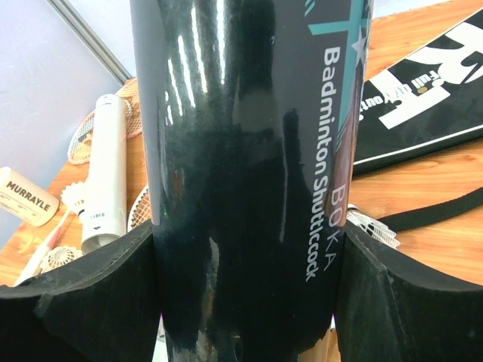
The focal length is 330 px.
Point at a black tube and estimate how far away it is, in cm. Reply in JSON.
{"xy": [251, 63], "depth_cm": 7.0}
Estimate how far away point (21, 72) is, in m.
0.772
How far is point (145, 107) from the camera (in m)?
0.087
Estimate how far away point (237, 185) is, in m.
0.080
